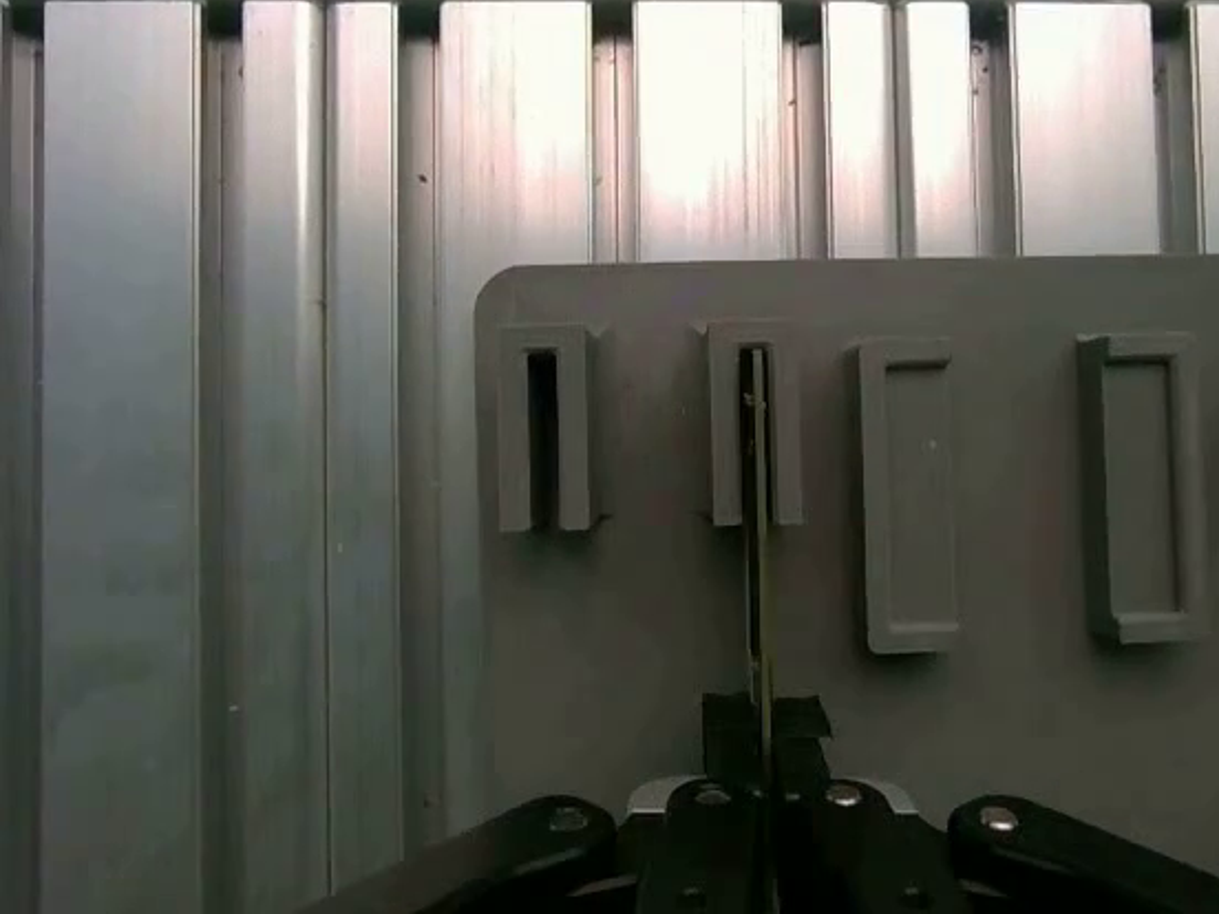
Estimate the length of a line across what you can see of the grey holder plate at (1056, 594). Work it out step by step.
Real size ≈ 10.9 cm
Opposite edges: (945, 261), (945, 811)
Size in pixels = 811 − 261 = 550 px
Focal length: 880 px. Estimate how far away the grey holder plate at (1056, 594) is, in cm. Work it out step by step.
Depth = focal length × real size ÷ size in pixels = 880 × 10.9 ÷ 550 = 17.4 cm
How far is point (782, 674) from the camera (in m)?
0.170
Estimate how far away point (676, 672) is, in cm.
17.0
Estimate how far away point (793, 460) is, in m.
0.149
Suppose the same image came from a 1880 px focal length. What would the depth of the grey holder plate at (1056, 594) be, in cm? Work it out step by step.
Depth = focal length × real size ÷ size in pixels = 1880 × 10.9 ÷ 550 = 37.3 cm
